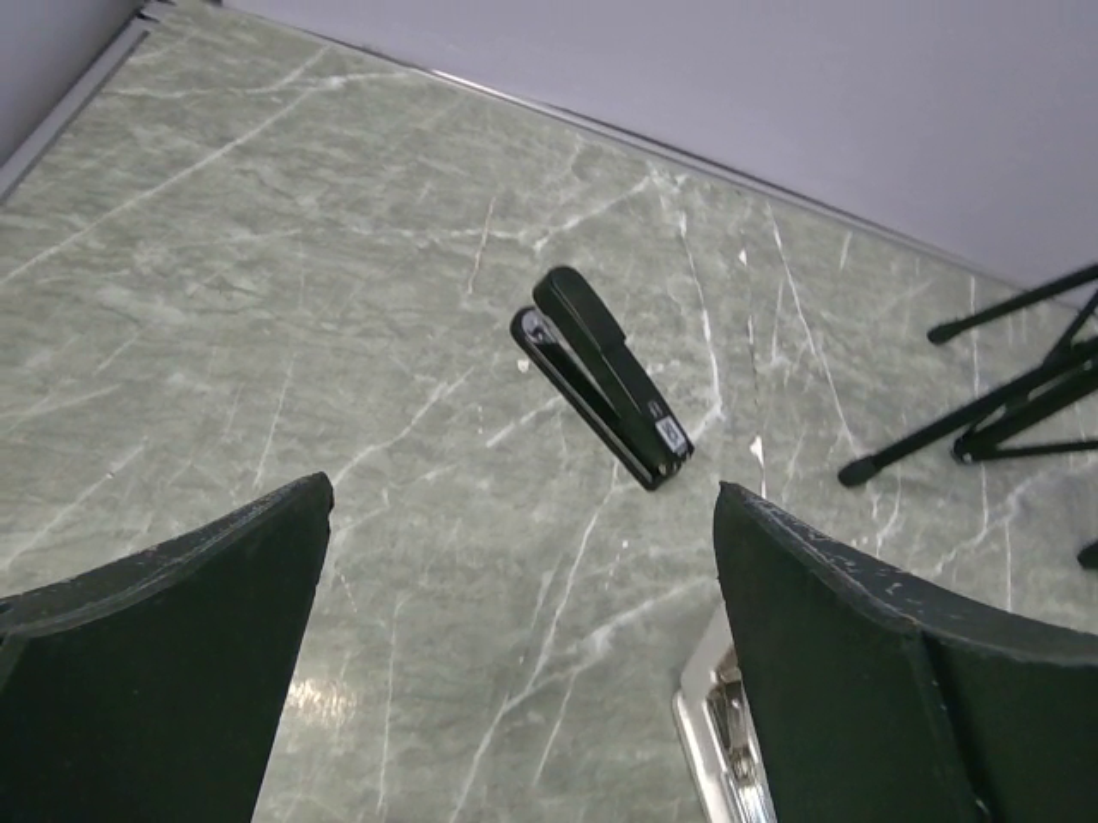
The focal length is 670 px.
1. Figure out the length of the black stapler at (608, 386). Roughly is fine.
roughly 143 mm
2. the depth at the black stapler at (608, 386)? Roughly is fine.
roughly 421 mm
